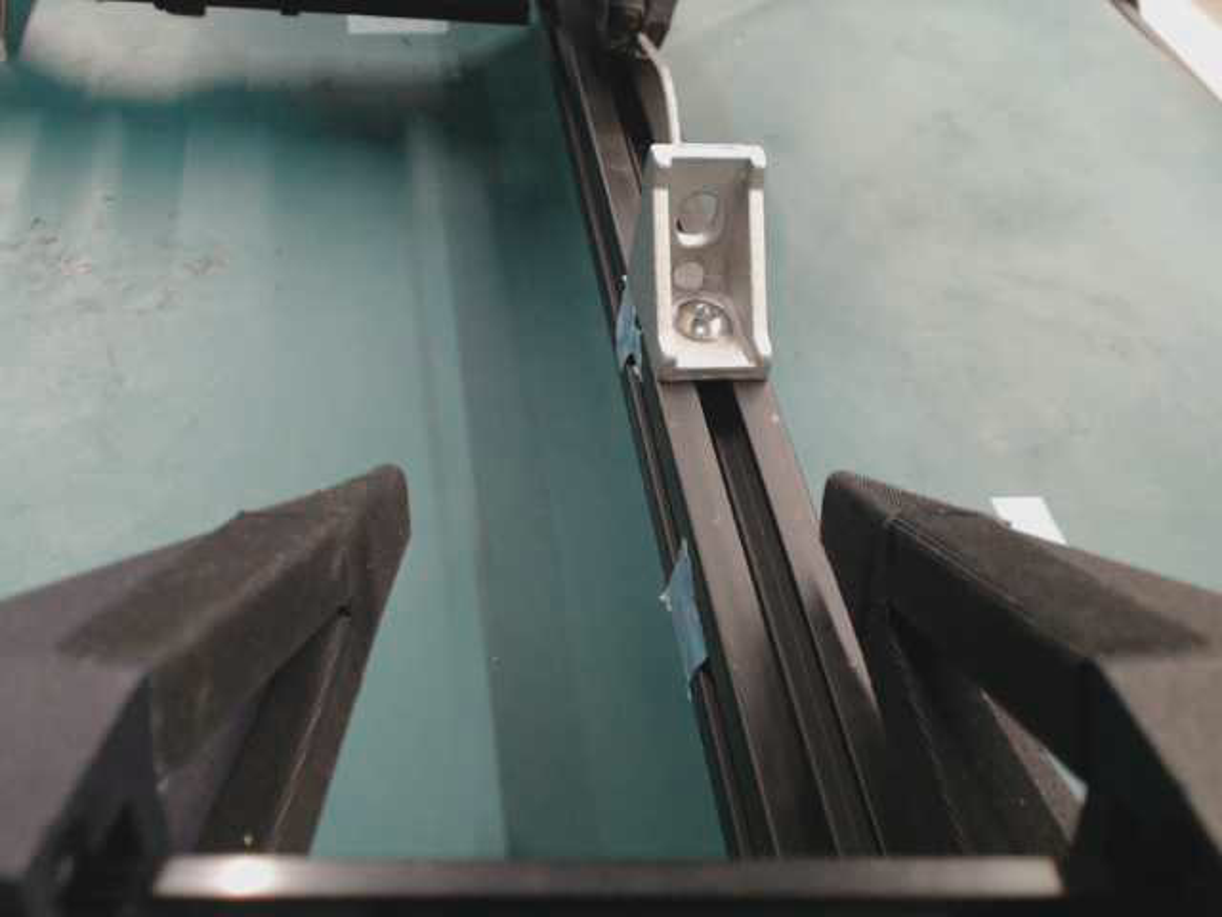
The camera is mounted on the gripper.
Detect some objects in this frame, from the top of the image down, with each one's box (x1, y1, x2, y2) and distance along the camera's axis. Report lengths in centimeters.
black aluminum extrusion rail: [544, 0, 886, 856]; 15.6 cm
silver metal corner bracket: [628, 143, 771, 382]; 20.8 cm
blue tape piece: [617, 285, 642, 373]; 21.6 cm
blue tape piece: [661, 543, 708, 684]; 18.1 cm

